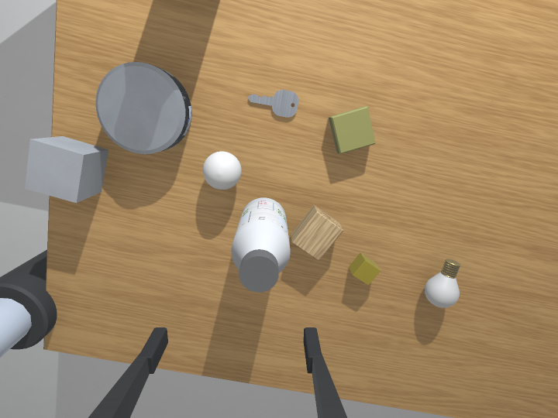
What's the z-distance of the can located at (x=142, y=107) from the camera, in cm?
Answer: About 31.3 cm.
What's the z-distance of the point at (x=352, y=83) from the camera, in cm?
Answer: About 34.4 cm.
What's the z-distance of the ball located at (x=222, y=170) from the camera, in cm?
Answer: About 32.6 cm.
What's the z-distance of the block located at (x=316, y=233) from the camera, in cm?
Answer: About 35.7 cm.
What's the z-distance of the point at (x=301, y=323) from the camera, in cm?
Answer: About 42.0 cm.
